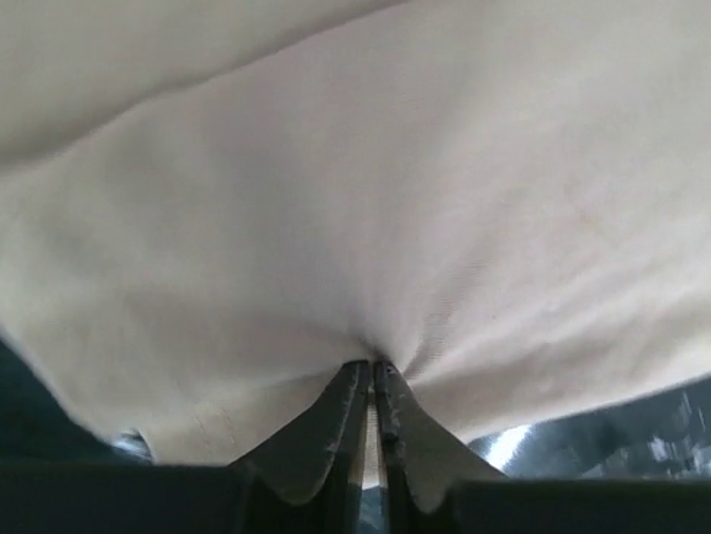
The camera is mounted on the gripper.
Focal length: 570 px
Of the spot at (x=542, y=120) and the spot at (x=578, y=307), the camera is farther from the spot at (x=578, y=307).
Comparing how far the spot at (x=472, y=457) and the spot at (x=448, y=282) are from the camera, the nearer is the spot at (x=472, y=457).
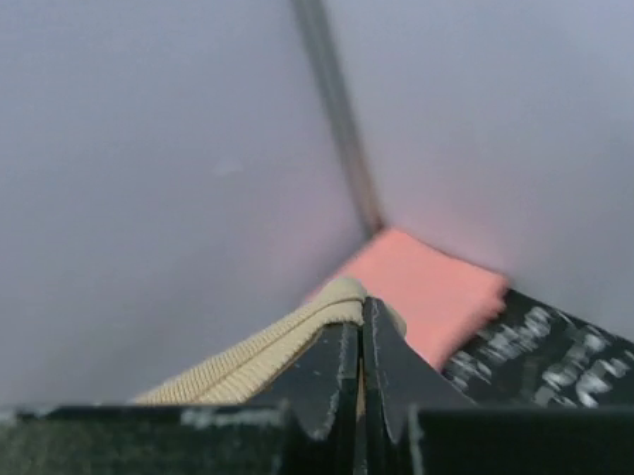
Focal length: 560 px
Of the spot at (x=506, y=202) and the spot at (x=398, y=174), the camera is farther from the spot at (x=398, y=174).
